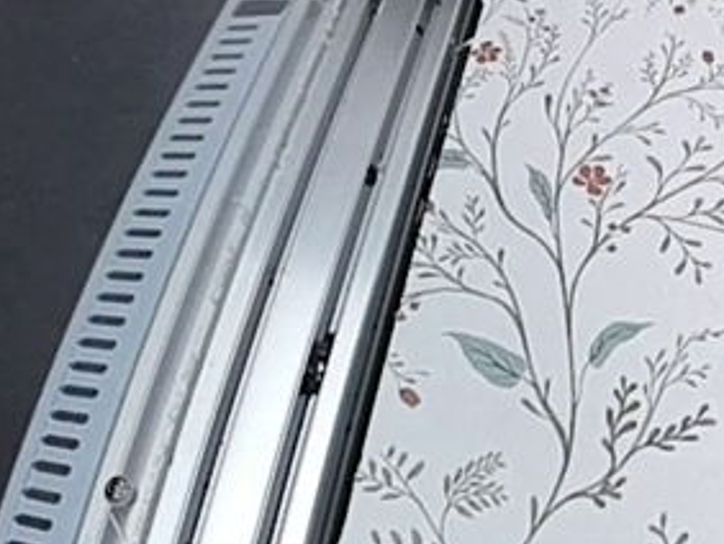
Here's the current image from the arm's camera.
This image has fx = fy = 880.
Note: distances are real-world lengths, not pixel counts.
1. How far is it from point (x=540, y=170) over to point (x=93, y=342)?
Around 19.8 cm
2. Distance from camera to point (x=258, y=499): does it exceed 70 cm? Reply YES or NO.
NO
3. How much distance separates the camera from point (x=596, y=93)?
Around 37.9 cm
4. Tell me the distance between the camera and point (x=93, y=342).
Around 35.1 cm
